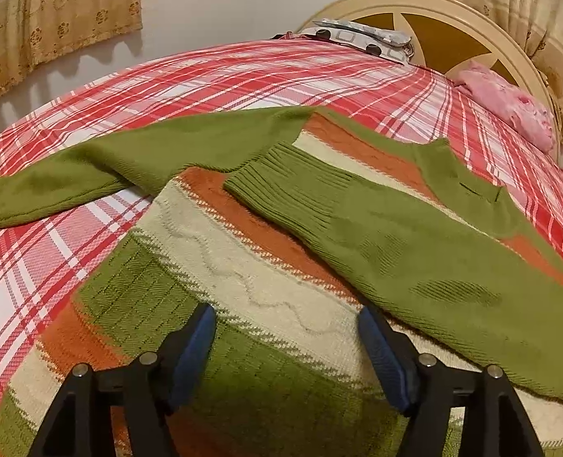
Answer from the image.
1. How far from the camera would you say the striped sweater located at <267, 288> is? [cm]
Its depth is about 11.8 centimeters.
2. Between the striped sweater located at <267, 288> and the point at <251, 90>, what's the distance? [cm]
29.5 centimeters or so.
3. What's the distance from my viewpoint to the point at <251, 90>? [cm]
Somewhere near 31.2 centimeters.
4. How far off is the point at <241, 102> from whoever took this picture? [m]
It's about 0.282 meters away.
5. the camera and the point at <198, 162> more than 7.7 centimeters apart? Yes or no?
Yes.
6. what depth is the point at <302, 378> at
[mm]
About 90 millimeters from the camera.
